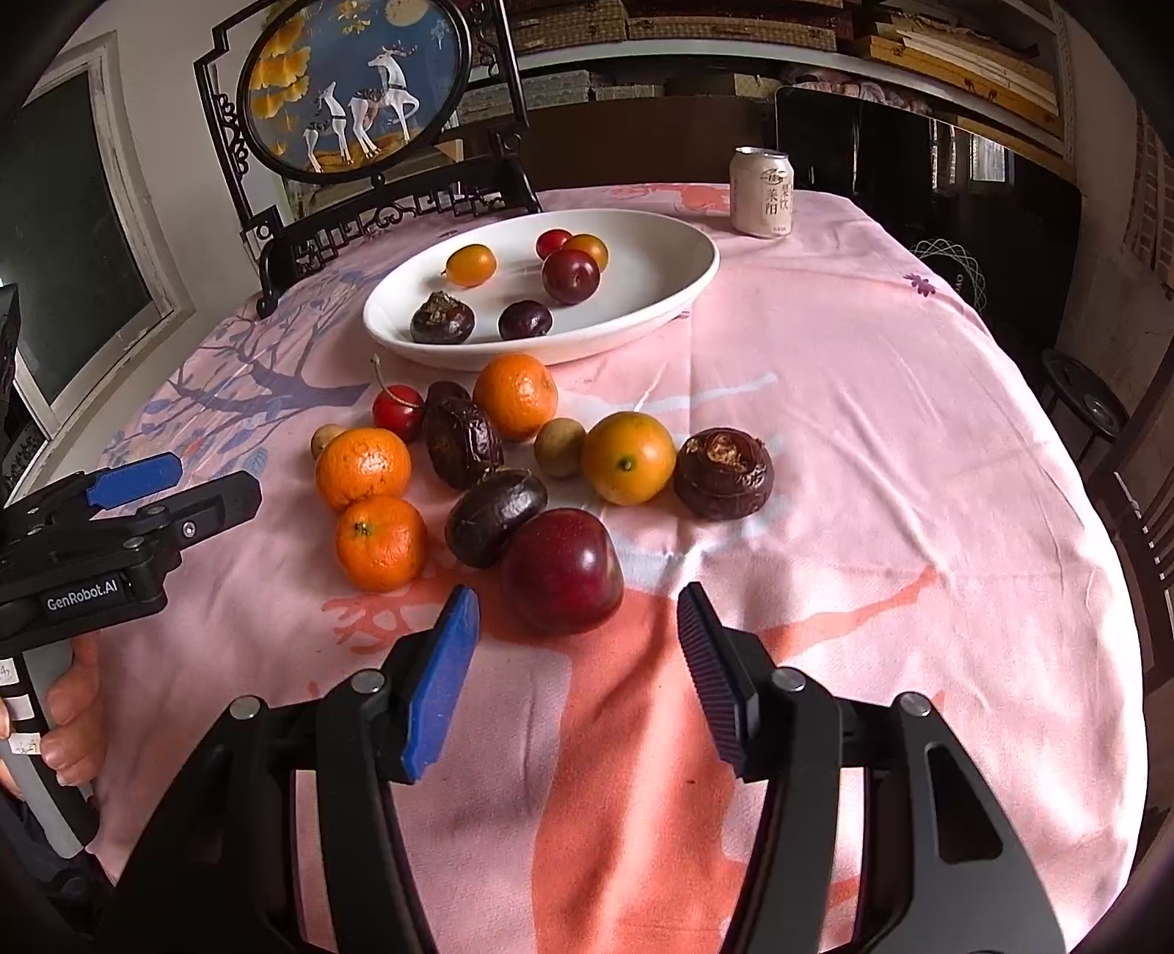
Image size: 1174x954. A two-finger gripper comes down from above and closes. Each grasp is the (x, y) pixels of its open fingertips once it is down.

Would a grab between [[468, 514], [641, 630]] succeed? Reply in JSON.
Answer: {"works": true}

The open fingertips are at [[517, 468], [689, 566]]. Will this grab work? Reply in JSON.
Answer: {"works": false, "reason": "slips"}

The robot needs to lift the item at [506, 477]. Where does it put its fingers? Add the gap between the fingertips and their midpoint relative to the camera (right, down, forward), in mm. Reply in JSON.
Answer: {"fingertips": [[519, 670], [549, 481]], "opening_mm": 77, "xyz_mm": [-16, 30, 156]}

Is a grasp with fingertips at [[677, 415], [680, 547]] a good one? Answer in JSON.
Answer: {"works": true}

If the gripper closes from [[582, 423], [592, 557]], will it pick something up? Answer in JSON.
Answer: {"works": false, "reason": "slips"}

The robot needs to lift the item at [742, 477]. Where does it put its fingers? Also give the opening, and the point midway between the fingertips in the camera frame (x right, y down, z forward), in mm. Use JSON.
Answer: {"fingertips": [[674, 428], [685, 534]], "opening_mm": 55, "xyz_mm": [39, -2, 175]}

